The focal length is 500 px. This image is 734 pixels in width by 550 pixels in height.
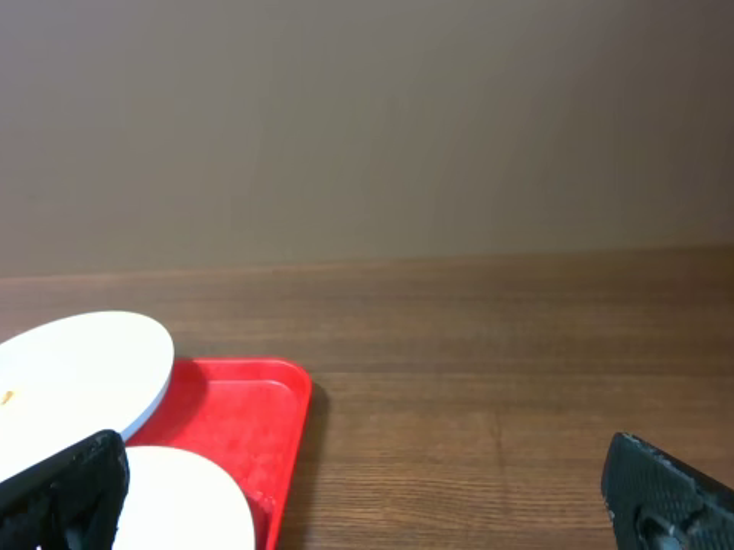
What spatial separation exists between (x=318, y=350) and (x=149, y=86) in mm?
356

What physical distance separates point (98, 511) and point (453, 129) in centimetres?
52.8

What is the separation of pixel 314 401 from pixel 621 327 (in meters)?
0.287

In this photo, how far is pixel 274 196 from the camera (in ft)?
1.969

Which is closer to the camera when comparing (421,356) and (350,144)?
(421,356)

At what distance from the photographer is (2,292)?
0.616m

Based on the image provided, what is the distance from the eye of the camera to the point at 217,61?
1.747 feet

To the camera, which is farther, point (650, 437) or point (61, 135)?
point (61, 135)

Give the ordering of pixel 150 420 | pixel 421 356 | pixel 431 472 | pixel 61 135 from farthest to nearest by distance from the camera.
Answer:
pixel 61 135, pixel 421 356, pixel 150 420, pixel 431 472

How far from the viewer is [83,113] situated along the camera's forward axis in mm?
567

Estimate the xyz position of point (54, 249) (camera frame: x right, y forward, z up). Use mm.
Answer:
(-414, 652, 34)

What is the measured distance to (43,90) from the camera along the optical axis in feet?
1.829

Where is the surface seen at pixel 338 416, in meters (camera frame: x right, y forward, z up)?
(-0.021, 0.373, -0.106)

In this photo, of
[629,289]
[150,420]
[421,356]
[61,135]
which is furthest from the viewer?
[61,135]

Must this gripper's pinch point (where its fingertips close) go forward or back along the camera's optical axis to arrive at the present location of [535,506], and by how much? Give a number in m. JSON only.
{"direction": "forward", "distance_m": 0.196}

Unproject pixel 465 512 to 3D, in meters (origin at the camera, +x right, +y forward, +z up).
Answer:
(0.058, 0.291, -0.140)

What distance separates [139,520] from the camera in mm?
298

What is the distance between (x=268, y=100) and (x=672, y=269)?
0.485m

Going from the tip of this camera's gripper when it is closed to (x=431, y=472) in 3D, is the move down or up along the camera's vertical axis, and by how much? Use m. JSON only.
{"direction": "down", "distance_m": 0.093}

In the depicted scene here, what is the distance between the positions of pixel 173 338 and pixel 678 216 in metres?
0.582

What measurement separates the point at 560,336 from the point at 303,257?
1.075ft

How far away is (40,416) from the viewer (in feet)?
1.251

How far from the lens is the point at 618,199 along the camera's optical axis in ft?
1.895

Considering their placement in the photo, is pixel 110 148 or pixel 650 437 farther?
pixel 110 148

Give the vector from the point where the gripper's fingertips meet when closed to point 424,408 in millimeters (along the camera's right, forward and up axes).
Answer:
(44, 278, -66)

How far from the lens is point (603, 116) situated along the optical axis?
1.760 feet

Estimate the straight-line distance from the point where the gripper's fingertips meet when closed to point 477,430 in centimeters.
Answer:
27.7
